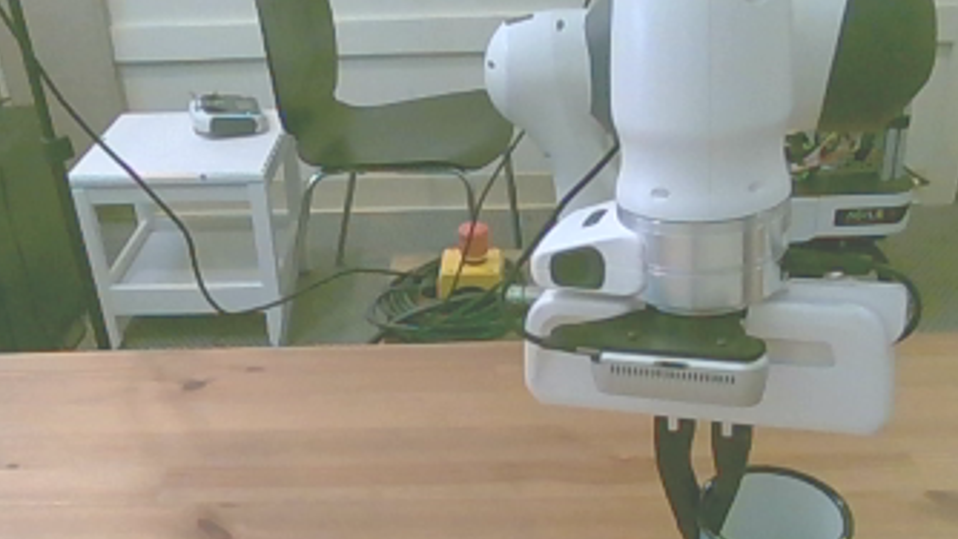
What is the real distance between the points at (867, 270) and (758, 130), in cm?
9.5
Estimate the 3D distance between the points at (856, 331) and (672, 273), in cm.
9.6
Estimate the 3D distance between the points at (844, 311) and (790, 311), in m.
0.026
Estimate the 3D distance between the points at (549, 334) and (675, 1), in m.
0.194
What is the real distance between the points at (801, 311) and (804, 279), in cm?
1.8
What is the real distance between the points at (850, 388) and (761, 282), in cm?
7.5
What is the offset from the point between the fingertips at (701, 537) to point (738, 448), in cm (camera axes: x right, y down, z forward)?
0.9, -5.5, -5.4
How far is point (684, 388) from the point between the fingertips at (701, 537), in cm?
11.3
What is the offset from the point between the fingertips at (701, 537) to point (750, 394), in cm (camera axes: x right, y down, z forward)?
0.8, -8.4, -8.1
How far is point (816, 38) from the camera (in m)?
0.567
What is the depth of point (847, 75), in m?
0.573
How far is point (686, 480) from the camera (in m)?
0.649
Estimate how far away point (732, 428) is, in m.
0.620
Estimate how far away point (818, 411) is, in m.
0.587
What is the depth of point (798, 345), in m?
0.576
